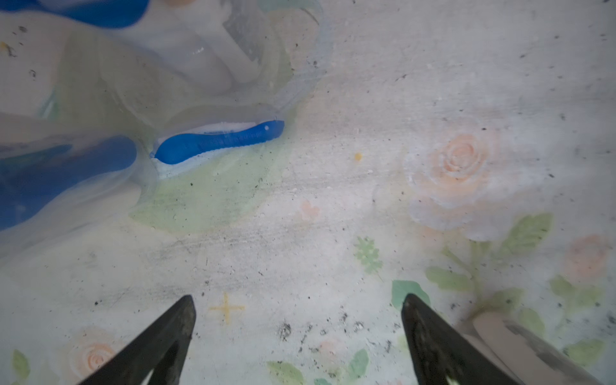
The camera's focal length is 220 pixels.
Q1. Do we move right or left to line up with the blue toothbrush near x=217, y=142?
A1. Left

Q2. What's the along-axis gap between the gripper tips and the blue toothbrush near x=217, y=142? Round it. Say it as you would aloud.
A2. Ten centimetres

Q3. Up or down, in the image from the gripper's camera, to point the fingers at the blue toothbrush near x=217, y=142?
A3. Up

